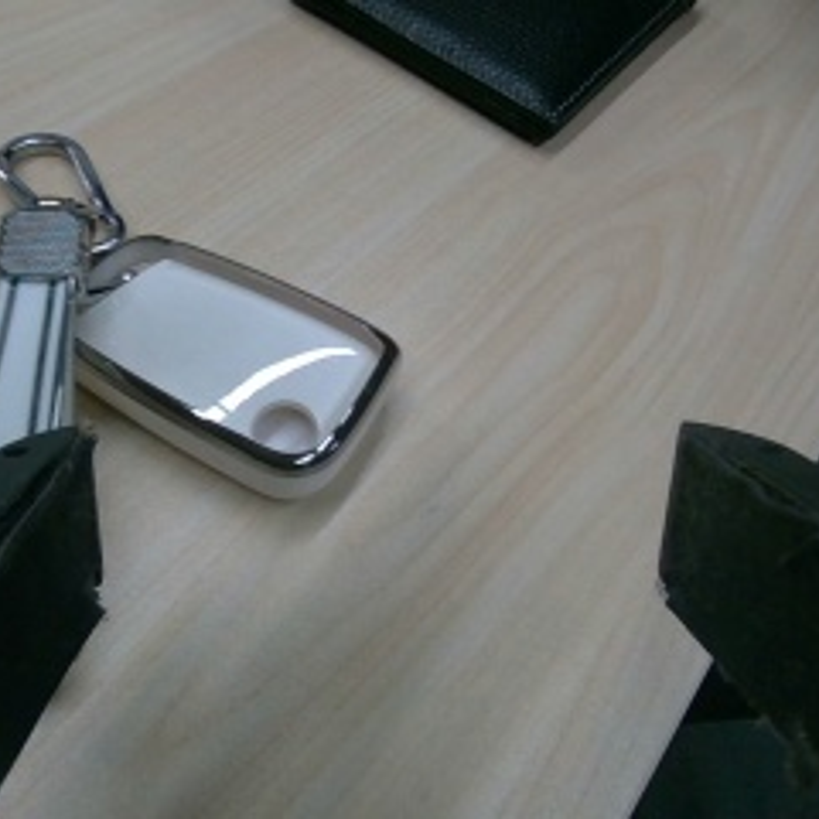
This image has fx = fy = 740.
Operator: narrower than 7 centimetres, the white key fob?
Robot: yep
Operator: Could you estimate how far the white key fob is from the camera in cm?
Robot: 14.5 centimetres or so.
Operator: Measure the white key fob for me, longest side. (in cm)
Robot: My estimate is 5.9 centimetres.
